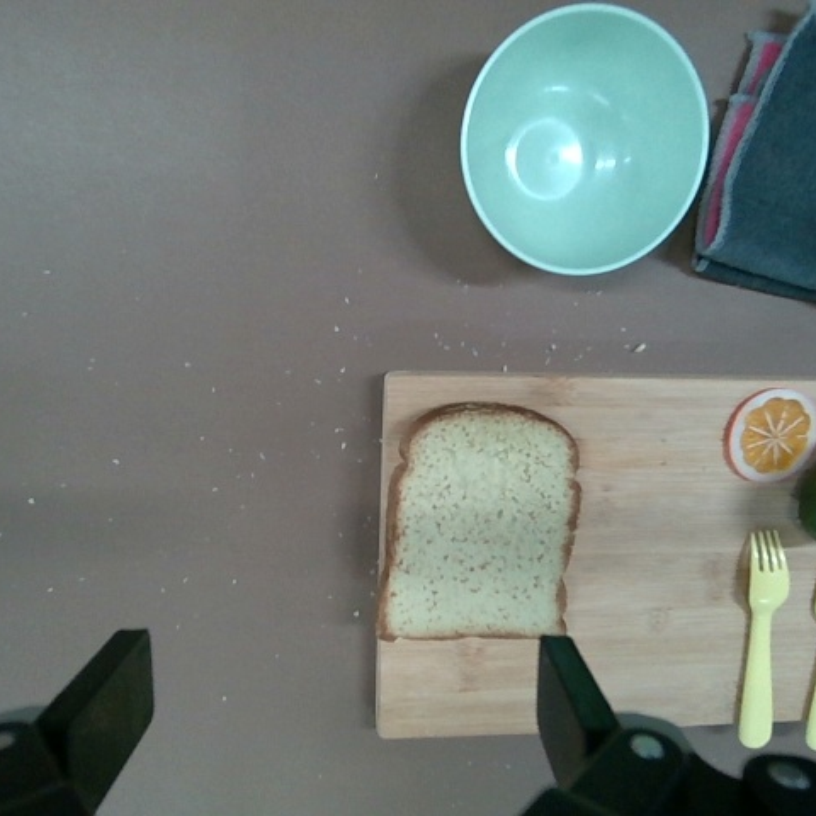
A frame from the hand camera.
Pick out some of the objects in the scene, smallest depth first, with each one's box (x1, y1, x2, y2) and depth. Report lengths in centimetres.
1. mint green bowl: [461, 3, 709, 275], 34.2 cm
2. bread slice: [377, 403, 580, 639], 37.1 cm
3. yellow fork: [738, 530, 790, 748], 40.2 cm

